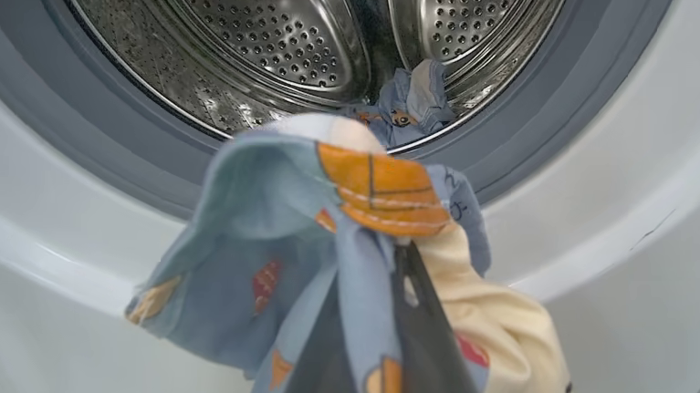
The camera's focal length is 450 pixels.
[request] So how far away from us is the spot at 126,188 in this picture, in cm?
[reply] The depth is 24.5 cm.
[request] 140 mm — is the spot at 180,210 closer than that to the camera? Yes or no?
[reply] No
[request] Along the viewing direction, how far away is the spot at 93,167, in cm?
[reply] I'd estimate 23.7 cm.
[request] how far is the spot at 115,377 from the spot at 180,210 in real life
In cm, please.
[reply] About 15.2 cm, straight-line.
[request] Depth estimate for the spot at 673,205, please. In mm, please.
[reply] Its depth is about 220 mm.
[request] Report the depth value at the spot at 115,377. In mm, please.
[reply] The spot at 115,377 sits about 325 mm away.
